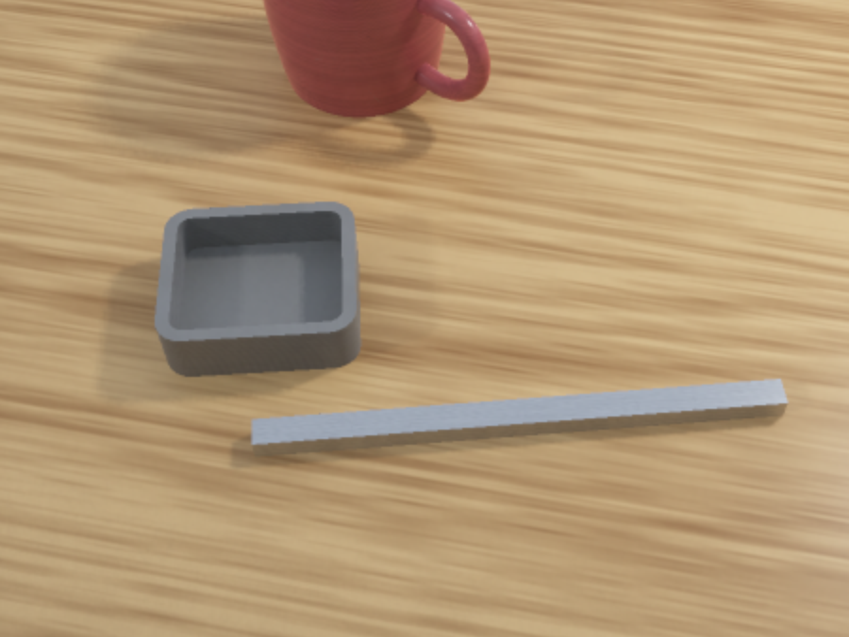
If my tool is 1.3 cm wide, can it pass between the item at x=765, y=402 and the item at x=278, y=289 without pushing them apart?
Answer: yes
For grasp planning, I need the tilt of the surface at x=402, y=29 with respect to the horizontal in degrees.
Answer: 87°
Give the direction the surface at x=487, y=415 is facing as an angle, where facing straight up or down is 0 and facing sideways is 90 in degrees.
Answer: 1°
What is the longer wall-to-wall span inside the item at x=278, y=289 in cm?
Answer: 6.7 cm
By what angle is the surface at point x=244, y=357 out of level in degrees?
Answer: 90°
